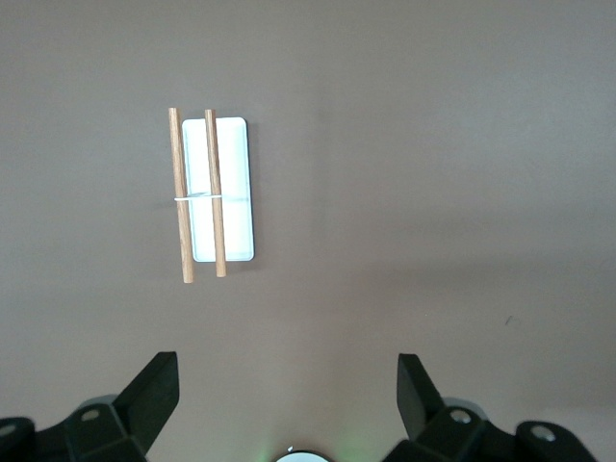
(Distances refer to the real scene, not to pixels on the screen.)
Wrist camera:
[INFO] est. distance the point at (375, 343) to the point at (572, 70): 0.55 m
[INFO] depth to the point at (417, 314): 0.66 m
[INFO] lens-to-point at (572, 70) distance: 0.59 m
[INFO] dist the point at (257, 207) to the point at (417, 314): 0.34 m
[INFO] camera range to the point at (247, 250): 0.65 m
